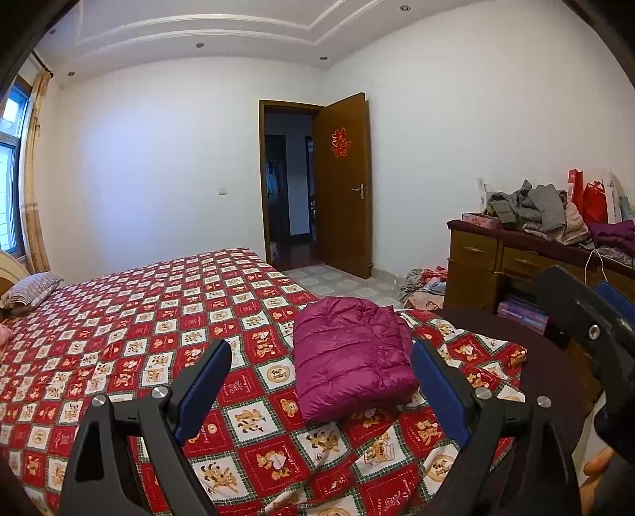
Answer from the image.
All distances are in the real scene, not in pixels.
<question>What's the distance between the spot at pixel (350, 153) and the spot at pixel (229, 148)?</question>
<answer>4.2ft</answer>
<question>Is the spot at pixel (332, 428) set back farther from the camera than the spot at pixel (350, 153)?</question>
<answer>no</answer>
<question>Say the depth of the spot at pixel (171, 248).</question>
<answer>7.0ft</answer>
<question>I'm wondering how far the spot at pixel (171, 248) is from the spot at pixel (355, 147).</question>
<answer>7.0ft</answer>
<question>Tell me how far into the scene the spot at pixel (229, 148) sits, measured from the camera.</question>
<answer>7.2ft</answer>
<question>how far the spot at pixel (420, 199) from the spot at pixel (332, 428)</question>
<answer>6.4ft</answer>
